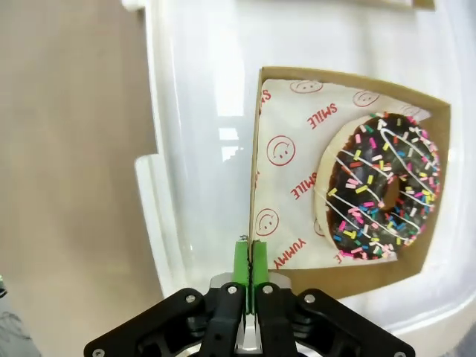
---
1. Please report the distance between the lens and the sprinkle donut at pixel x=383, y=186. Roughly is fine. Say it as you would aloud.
One hundred fifty-one millimetres.
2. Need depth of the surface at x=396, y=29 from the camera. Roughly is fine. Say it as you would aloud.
One hundred fifty-six millimetres.
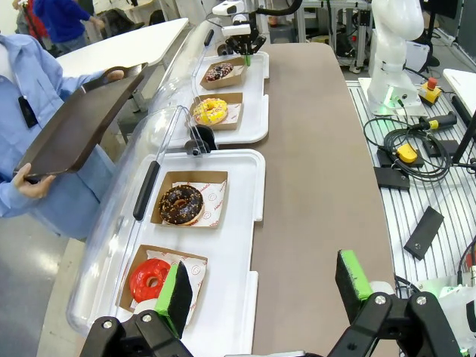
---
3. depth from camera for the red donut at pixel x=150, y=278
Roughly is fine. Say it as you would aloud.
Four hundred forty-seven millimetres.
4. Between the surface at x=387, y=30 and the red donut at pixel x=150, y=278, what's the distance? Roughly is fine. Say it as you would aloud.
Nine hundred fifty-two millimetres.
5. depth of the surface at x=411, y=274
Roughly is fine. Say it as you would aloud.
Five hundred twenty-eight millimetres.
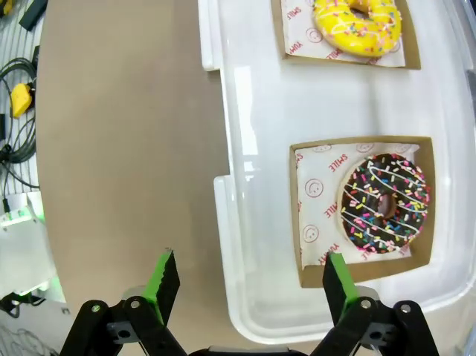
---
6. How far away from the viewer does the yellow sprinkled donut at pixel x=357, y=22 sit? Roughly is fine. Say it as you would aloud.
Two hundred three millimetres.
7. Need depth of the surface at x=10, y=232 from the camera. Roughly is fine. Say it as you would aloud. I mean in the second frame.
One thousand seven hundred thirty-eight millimetres.
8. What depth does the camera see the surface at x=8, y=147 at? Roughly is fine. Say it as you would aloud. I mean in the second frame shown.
Four hundred sixty-one millimetres.
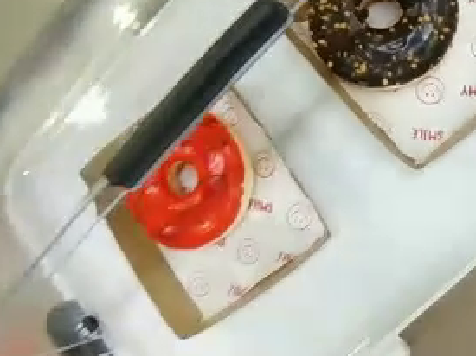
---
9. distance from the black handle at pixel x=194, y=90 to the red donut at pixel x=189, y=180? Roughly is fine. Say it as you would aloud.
Two hundred millimetres.
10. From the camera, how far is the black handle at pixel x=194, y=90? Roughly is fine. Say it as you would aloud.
Two hundred twenty-three millimetres.
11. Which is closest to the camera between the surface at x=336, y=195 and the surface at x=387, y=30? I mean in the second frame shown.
The surface at x=336, y=195.
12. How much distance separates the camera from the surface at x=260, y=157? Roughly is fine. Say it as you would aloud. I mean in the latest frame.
Three hundred ninety-nine millimetres.
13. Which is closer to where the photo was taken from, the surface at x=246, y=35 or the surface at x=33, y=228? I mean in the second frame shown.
The surface at x=246, y=35.
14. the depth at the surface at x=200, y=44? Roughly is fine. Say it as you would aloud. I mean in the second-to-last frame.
Two hundred fifty-three millimetres.
